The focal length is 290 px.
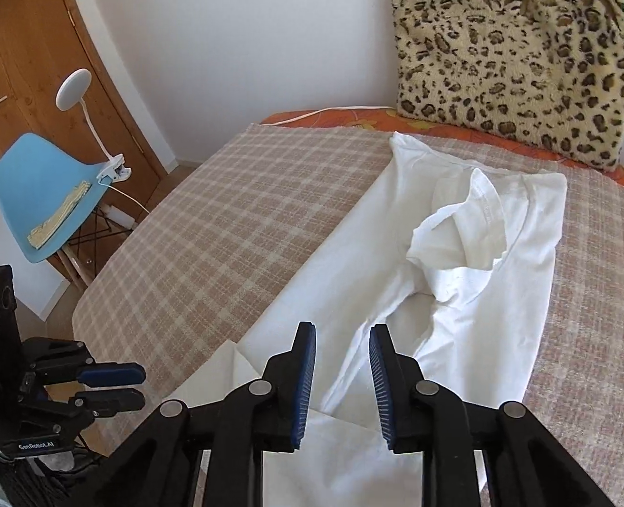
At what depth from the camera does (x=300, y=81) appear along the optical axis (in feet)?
2.01

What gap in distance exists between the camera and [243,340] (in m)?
0.25

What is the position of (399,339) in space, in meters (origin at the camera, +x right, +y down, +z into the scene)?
(0.064, 0.063, 0.202)

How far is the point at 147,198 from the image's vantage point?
1.47 metres

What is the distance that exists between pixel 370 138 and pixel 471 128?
0.502 feet

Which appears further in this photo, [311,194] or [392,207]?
[311,194]

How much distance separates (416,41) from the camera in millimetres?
334

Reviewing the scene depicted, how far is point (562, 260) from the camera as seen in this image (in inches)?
7.29

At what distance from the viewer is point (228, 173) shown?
1.605 ft

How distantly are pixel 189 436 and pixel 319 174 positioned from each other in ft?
1.17

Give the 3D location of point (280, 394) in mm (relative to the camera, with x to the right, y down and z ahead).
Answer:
(-10, 40, 78)

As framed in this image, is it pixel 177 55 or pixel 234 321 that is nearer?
pixel 234 321

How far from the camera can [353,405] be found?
0.18 metres

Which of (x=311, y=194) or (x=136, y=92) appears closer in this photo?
(x=311, y=194)

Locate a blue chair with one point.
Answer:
[47, 195]

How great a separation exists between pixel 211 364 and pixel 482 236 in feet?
0.88

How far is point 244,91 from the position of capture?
2.515 feet

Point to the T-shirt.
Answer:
(479, 262)

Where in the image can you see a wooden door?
[28, 52]

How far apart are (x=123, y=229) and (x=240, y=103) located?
565mm

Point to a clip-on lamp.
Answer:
(75,88)
